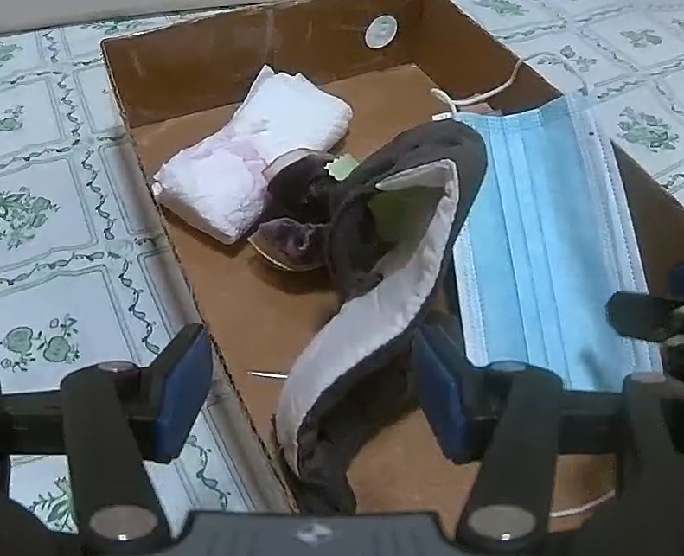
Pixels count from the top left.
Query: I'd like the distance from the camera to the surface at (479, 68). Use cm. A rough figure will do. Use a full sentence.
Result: Looking through the camera, the surface at (479, 68) is about 37 cm away.
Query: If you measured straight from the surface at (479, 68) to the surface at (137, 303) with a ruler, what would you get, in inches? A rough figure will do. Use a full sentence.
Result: Measured in 3D, the distance from the surface at (479, 68) to the surface at (137, 303) is 9 in.
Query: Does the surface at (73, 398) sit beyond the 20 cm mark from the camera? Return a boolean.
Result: false
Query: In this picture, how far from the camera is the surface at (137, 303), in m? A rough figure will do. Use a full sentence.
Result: In camera coordinates, the surface at (137, 303) has a depth of 0.29 m.
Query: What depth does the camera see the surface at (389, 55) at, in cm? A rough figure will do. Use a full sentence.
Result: Seen from the camera, the surface at (389, 55) lies at a depth of 41 cm.
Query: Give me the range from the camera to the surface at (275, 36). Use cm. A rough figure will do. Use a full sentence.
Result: From the viewpoint of this photo, the surface at (275, 36) is 36 cm away.
